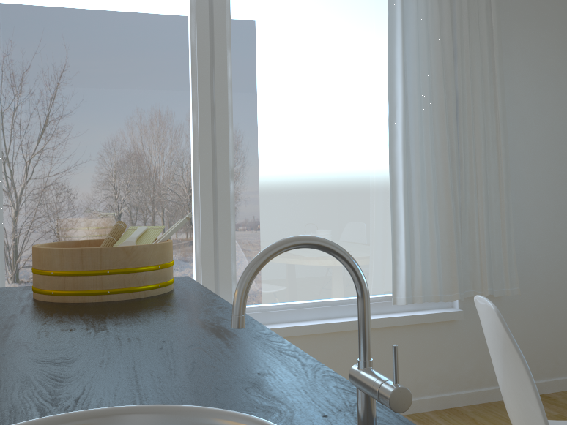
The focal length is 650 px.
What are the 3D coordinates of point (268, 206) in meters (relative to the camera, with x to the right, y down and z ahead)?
(-0.08, -0.03, 3.40)

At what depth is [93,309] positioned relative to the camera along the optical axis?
155 centimetres

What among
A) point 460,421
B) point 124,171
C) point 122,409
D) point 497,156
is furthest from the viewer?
point 497,156

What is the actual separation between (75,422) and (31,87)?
258cm

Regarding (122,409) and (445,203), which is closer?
(122,409)

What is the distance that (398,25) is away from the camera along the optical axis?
3451 mm

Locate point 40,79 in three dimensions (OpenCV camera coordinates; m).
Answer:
(-1.14, -0.63, 3.05)

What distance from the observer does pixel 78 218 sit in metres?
3.12

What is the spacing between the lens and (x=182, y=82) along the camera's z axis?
325cm

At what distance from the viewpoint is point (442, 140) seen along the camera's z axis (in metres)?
3.50

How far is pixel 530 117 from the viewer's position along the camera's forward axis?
379cm

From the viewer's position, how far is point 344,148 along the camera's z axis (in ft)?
11.6

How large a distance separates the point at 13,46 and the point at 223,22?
1000 millimetres

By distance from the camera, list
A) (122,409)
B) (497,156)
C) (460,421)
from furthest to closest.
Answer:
1. (497,156)
2. (460,421)
3. (122,409)

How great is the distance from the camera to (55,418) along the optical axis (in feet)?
2.54

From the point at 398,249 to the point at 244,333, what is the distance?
7.70 feet

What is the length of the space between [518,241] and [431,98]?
3.33ft

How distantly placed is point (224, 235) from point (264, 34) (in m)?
1.08

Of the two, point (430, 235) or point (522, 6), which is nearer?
point (430, 235)

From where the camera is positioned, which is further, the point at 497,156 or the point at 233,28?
the point at 497,156

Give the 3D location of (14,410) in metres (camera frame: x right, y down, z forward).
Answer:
(-0.33, 0.24, 0.81)

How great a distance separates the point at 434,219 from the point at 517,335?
932mm

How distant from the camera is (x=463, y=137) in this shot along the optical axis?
3.55 metres
